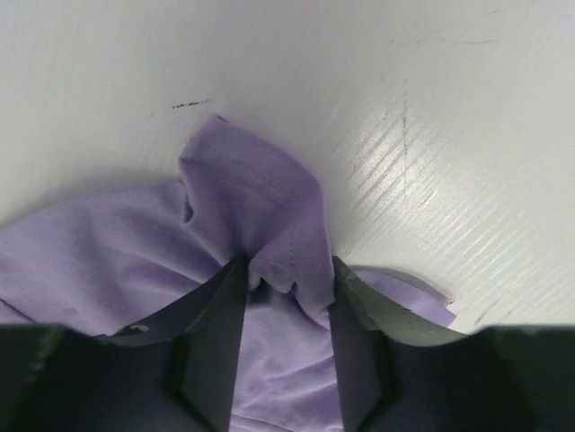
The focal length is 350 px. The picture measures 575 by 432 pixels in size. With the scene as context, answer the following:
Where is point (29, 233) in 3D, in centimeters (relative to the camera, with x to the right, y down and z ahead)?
(-10.5, 0.5, 14.0)

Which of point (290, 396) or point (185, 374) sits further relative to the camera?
point (290, 396)

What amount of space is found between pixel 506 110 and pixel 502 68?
14 mm

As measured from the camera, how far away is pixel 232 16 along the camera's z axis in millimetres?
106

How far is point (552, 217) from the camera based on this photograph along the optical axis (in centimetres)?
13.7

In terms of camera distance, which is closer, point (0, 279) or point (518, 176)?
point (518, 176)

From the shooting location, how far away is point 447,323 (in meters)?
0.162

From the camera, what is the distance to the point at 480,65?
111mm

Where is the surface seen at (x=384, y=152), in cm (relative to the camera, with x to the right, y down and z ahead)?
(3.4, -2.5, 12.5)

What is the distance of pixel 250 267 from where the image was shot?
141 mm

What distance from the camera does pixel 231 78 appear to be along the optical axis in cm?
11.5

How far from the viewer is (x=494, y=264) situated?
149mm

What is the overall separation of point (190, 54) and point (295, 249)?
0.076m

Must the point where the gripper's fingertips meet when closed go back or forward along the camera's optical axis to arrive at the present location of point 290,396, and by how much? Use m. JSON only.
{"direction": "forward", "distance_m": 0.033}

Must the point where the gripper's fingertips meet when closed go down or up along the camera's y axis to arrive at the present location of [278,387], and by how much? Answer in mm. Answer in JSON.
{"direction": "down", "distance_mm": 67}

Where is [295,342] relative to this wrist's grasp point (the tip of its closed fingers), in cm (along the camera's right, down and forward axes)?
(0.4, 3.7, 0.8)

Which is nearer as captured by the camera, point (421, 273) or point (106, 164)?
point (106, 164)

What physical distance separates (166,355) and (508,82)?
0.126 m

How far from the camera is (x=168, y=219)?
137 mm

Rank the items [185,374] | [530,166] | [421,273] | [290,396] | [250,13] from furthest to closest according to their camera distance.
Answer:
[290,396] → [421,273] → [530,166] → [250,13] → [185,374]

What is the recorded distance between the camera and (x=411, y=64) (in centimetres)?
11.1

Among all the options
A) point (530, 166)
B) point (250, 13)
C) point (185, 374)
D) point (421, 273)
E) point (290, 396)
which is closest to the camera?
point (185, 374)

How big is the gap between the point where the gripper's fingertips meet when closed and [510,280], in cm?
9.9

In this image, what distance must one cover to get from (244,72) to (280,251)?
6.5 centimetres

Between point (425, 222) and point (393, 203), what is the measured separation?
0.016 meters

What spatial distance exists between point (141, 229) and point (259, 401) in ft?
0.364

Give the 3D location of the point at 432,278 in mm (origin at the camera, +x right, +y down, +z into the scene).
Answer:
(62, 25, 153)
